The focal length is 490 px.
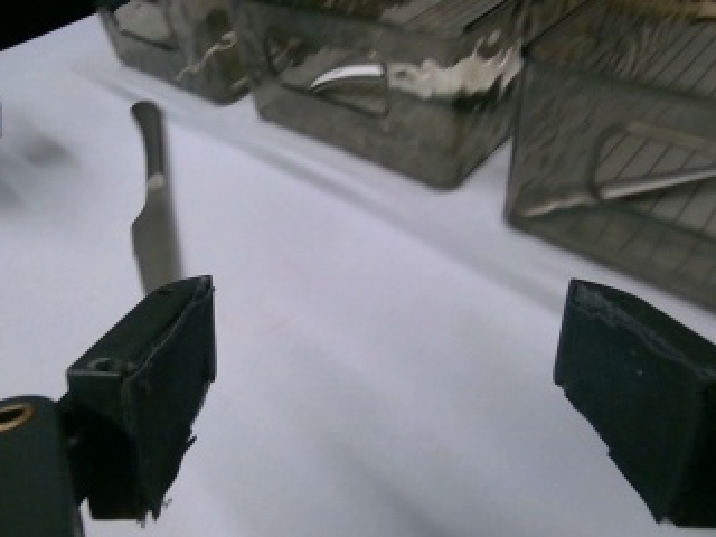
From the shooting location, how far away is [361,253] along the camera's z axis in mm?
216

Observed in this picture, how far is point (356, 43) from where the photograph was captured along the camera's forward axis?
0.21 metres

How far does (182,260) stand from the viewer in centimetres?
22.7

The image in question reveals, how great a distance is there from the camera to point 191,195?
26.1 centimetres

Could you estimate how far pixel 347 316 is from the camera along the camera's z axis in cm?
19.4

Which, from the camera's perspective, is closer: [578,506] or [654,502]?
[654,502]

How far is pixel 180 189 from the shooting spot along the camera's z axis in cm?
26.6

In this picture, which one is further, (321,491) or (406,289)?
(406,289)

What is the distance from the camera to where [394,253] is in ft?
0.70

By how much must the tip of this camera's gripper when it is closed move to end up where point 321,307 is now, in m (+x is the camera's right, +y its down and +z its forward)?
(-0.019, 0.007, 0.086)

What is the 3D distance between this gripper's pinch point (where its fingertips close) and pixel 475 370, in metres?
0.07

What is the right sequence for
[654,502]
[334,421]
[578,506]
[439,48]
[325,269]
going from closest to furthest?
[654,502] → [578,506] → [334,421] → [439,48] → [325,269]

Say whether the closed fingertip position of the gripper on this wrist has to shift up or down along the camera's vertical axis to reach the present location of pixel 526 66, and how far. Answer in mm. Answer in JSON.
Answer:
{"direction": "up", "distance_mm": 77}

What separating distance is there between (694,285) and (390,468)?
0.410 feet

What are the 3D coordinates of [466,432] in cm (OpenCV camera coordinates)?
(3.5, 5.3, 15.7)

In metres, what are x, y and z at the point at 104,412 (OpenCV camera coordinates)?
(-0.033, 0.019, 0.062)

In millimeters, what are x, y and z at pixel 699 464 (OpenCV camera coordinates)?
(47, 27, 68)

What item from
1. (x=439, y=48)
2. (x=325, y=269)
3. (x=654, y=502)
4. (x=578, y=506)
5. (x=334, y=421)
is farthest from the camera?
(x=325, y=269)

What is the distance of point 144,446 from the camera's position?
66mm

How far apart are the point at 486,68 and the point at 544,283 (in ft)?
0.31

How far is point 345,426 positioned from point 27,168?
0.907ft

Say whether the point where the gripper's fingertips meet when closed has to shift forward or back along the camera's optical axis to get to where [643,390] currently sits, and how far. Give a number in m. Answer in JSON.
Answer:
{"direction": "back", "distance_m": 0.036}

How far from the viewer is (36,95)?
37.9 centimetres

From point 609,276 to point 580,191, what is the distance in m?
0.04

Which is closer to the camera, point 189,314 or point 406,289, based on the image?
point 189,314

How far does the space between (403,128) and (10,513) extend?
211mm
